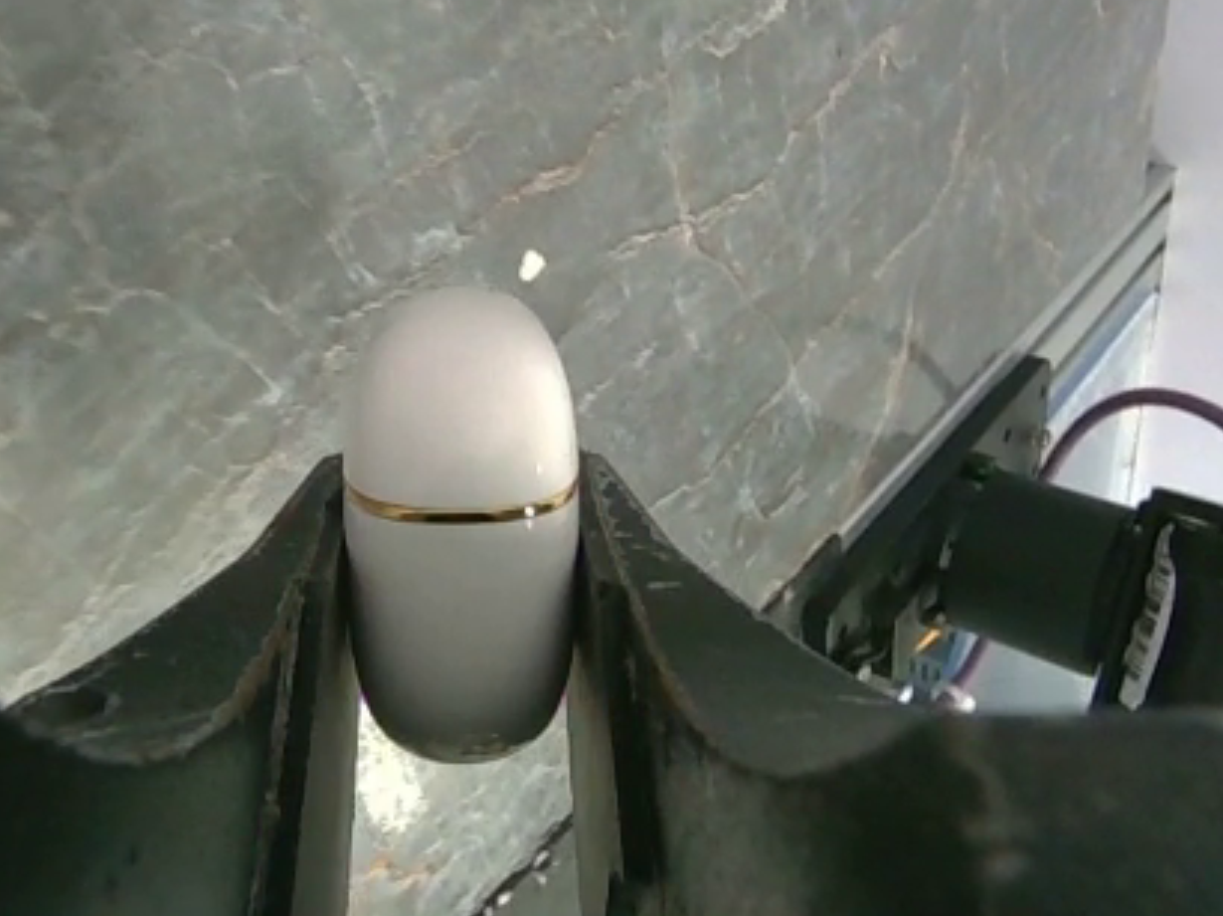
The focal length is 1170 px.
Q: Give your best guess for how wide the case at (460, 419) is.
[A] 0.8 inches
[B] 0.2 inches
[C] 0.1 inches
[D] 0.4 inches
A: A
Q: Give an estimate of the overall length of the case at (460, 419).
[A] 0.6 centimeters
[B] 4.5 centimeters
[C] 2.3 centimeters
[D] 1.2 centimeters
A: B
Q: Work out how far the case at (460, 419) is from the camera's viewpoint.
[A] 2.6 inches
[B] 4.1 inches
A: B
